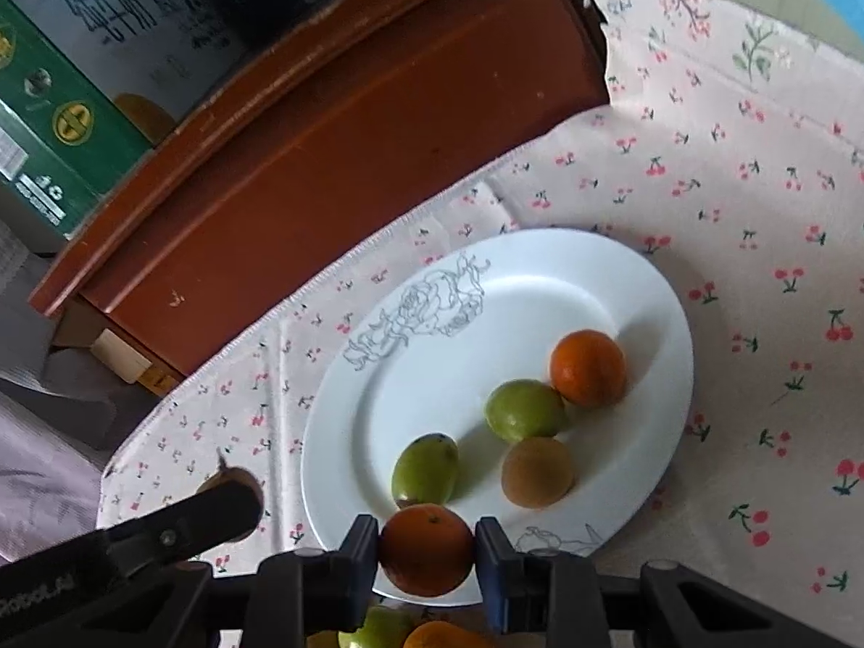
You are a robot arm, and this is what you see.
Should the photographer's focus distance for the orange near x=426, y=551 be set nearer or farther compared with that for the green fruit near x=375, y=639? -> Nearer.
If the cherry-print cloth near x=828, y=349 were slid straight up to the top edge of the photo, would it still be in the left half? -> No.
